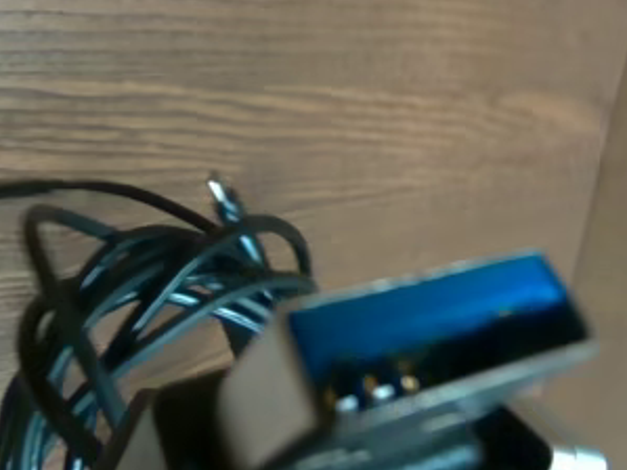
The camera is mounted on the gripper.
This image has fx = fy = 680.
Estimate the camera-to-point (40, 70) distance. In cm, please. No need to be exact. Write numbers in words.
twenty-eight centimetres
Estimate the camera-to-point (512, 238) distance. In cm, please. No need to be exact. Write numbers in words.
seventy centimetres
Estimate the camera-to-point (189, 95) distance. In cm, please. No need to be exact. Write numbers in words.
thirty-five centimetres
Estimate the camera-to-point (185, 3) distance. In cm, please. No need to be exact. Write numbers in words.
thirty-three centimetres
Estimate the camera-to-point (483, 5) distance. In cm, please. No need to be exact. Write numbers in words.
fifty-four centimetres
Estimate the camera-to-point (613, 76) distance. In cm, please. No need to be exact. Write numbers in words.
seventy-six centimetres
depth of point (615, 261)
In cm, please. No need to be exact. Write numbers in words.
eighty-one centimetres
